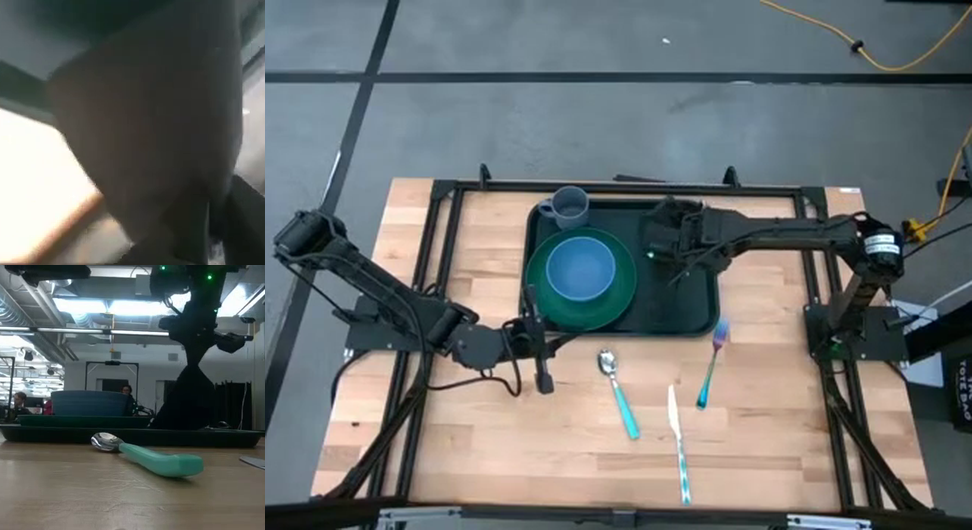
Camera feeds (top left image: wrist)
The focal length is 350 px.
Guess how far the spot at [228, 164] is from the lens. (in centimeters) 10.7
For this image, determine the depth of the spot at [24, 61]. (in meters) 0.226
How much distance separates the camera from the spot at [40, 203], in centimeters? 35.7
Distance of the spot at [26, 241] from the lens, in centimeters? 40.1
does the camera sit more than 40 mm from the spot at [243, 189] Yes.
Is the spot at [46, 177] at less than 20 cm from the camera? No.
